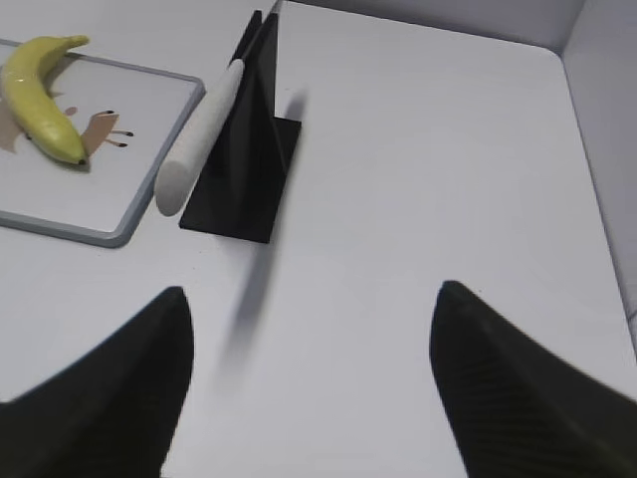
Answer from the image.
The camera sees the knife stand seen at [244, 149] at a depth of 384 millimetres.
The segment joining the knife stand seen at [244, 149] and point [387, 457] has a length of 244 millimetres.
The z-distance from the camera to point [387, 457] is 326 millimetres.
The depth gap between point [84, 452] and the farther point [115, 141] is 398 millimetres.
